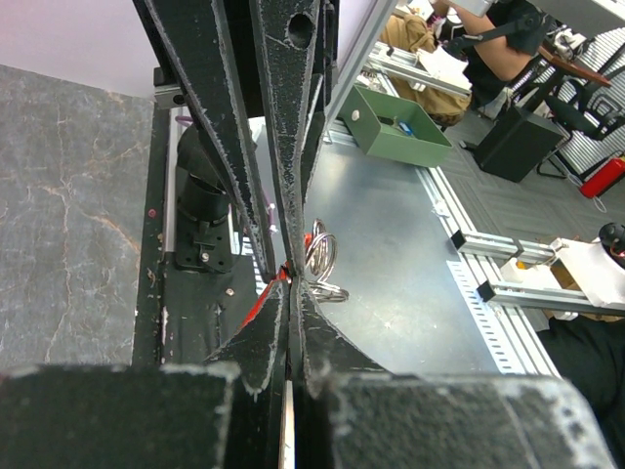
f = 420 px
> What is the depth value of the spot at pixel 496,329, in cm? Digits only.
66.8
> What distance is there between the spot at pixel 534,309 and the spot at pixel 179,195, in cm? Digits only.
65.2
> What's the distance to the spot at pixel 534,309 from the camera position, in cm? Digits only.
78.1
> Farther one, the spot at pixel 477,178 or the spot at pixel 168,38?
spot at pixel 477,178
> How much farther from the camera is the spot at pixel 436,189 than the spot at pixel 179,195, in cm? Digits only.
34.1
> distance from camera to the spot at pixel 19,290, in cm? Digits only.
40.1
